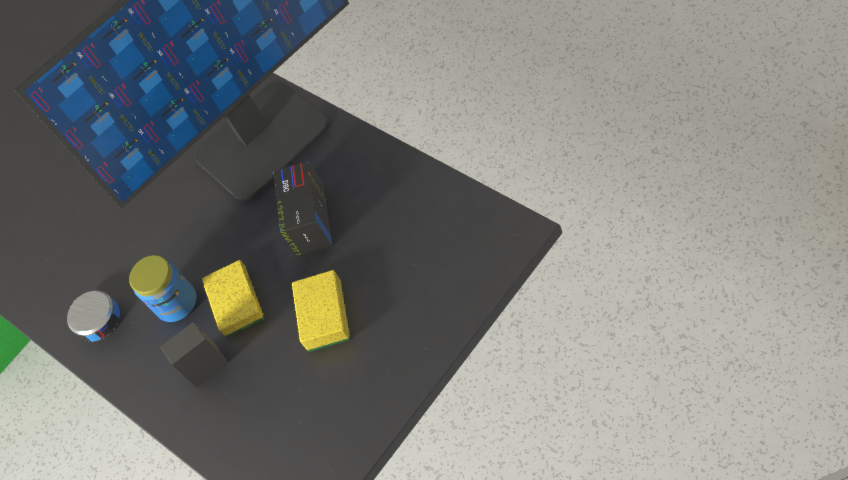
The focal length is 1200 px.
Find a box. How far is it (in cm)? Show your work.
Position in the image: (194, 354)
Edges: (176, 368), (212, 341)
Span in the image = √((212 - 176)² + (368 - 341)²) = 45 px
Real span ≈ 7.0 cm
Depth = focal length × real span / span in the image = 1200 × 7.0 / 45 = 186.7 cm
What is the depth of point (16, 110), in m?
2.377
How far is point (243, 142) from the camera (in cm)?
216.2
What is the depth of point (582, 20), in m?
3.275
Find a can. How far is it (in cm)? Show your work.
Position in the image: (93, 315)
Edges: (75, 333), (111, 298)
Span in the image = √((111 - 75)² + (333 - 298)²) = 50 px
Real span ≈ 8.3 cm
Depth = focal length × real span / span in the image = 1200 × 8.3 / 50 = 199.2 cm
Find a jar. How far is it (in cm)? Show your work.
Position in the image: (162, 288)
Edges: (137, 262), (188, 313)
Span in the image = √((188 - 137)² + (313 - 262)²) = 72 px
Real span ≈ 12.1 cm
Depth = focal length × real span / span in the image = 1200 × 12.1 / 72 = 201.7 cm
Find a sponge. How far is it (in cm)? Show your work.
Position in the image: (321, 311)
Edges: (314, 276), (326, 346)
Span in the image = √((326 - 314)² + (346 - 276)²) = 71 px
Real span ≈ 11.9 cm
Depth = focal length × real span / span in the image = 1200 × 11.9 / 71 = 201.1 cm
